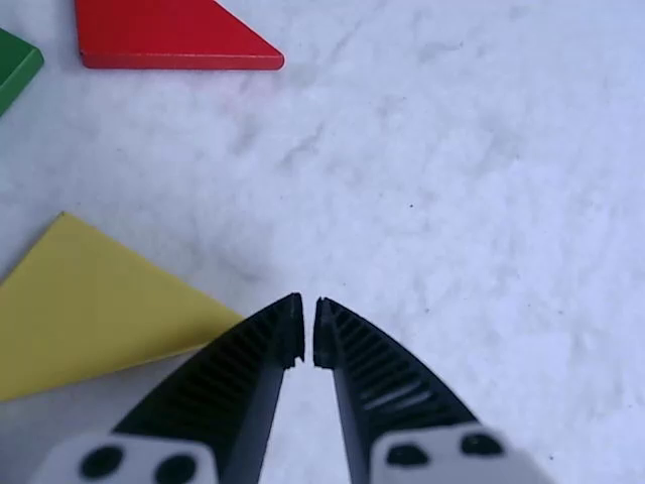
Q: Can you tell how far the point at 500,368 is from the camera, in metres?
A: 0.172 metres
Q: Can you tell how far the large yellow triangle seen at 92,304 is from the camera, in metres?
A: 0.132 metres
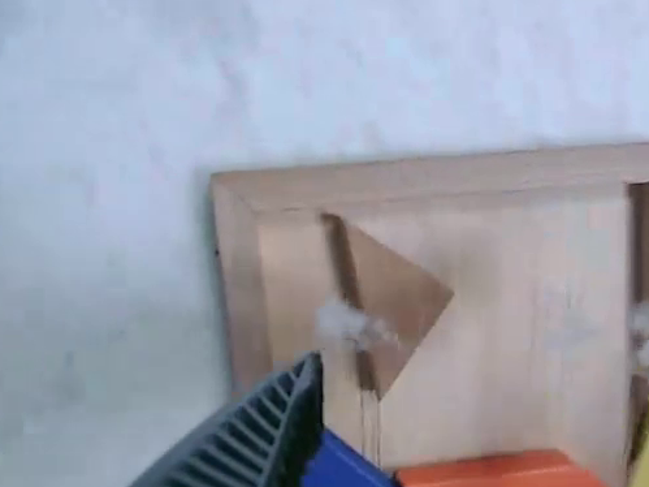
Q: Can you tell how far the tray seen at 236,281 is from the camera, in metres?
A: 0.156 metres
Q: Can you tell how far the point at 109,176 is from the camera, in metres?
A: 0.153 metres
